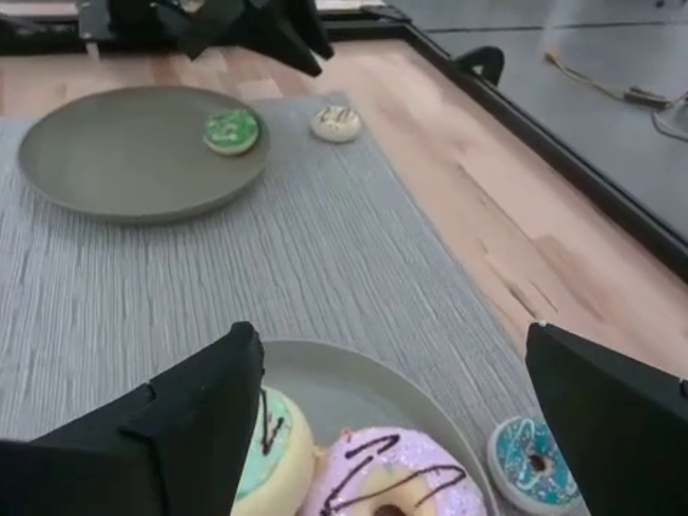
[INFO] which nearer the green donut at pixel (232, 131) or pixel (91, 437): pixel (91, 437)
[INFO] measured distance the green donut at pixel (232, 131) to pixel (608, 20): 4.65 m
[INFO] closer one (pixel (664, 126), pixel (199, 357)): pixel (199, 357)
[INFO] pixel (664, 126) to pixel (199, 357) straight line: 3.25 m
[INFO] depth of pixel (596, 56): 3.32 m
